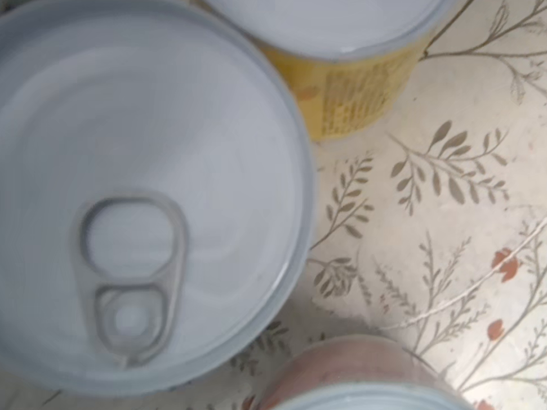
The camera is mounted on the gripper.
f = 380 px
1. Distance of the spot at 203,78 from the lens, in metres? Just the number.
0.088
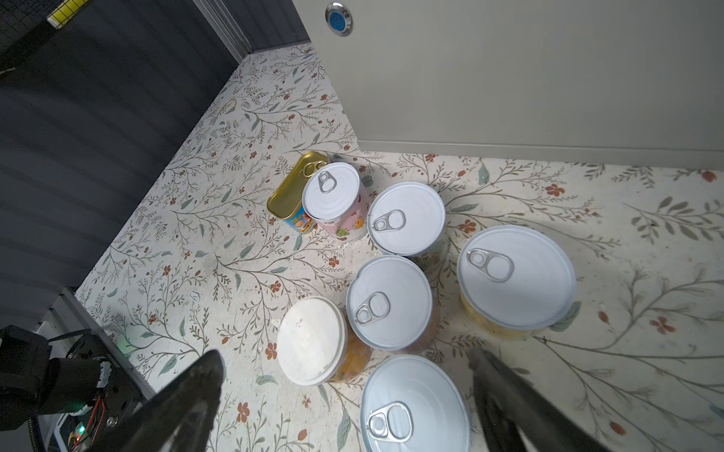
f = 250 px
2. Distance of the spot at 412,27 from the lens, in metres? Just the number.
0.217
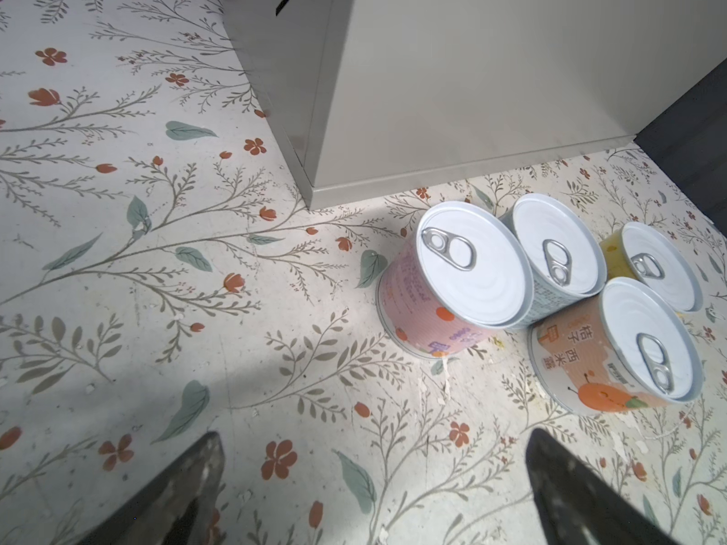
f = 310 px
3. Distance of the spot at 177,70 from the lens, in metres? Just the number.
0.251
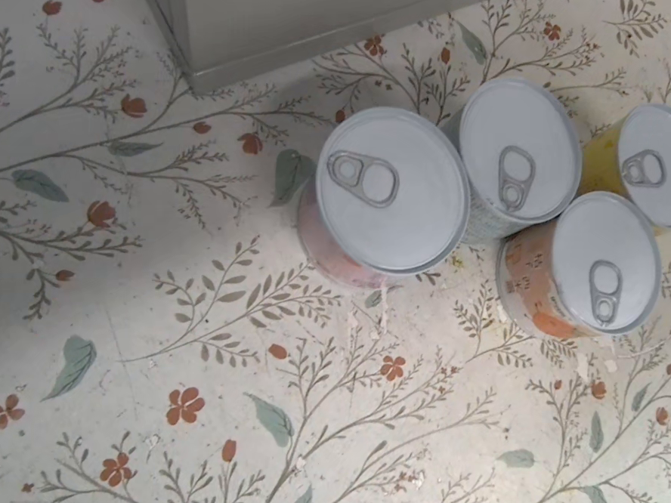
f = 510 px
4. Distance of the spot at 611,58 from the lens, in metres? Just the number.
0.358
